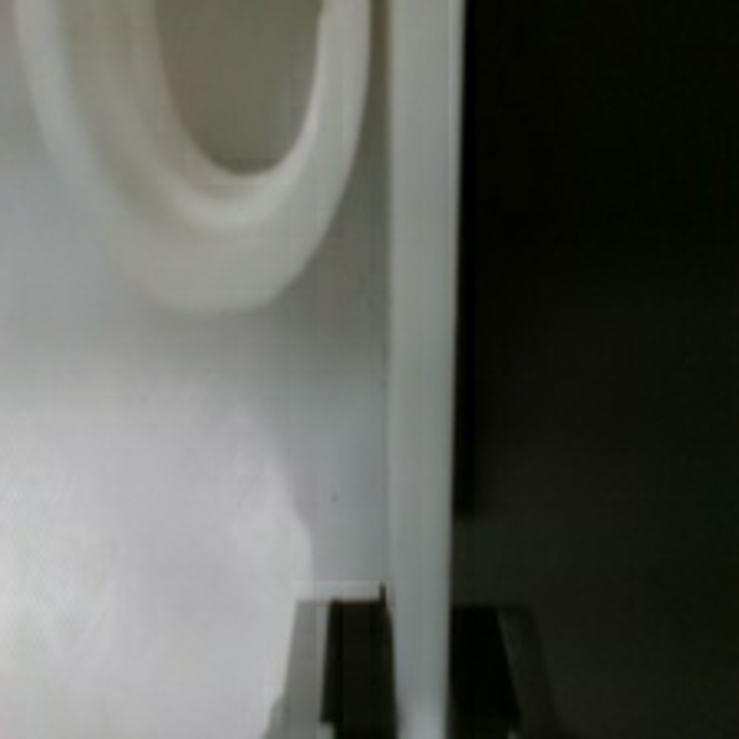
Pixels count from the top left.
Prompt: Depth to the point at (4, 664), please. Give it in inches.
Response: Maybe 5.1in.

